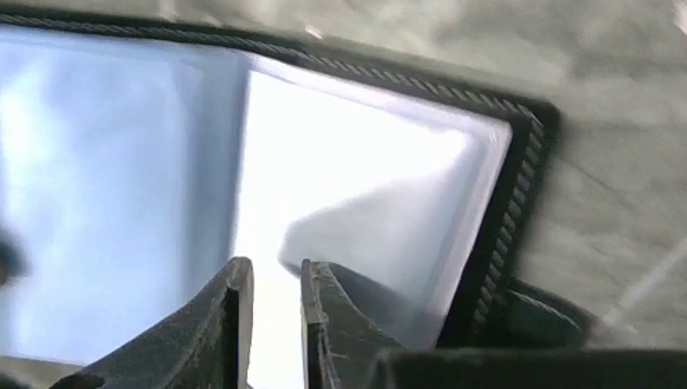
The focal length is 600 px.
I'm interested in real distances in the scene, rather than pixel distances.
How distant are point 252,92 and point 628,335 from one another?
3.96 inches

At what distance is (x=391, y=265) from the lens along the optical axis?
146mm

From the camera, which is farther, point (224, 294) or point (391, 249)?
point (391, 249)

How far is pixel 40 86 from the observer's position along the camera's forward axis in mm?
134

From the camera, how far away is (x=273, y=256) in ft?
0.525

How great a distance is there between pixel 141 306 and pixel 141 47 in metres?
0.070

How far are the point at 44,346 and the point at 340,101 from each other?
0.111 m

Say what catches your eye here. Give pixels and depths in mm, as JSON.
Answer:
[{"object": "white page", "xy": [270, 285], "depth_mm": 164}]

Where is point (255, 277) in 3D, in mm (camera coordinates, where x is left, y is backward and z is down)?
(25, -165, 23)

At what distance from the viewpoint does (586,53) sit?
0.118 metres

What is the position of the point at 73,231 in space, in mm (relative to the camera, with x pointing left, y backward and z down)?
(70, -151, 10)

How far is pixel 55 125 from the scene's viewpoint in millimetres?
138

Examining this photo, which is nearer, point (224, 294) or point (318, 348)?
point (318, 348)

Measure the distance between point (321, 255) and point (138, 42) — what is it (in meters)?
0.068

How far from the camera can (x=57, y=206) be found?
148mm

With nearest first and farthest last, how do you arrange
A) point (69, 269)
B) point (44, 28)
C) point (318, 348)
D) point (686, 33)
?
point (318, 348)
point (686, 33)
point (44, 28)
point (69, 269)

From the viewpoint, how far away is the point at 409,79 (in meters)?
0.133

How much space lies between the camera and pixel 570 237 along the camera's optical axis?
0.129m
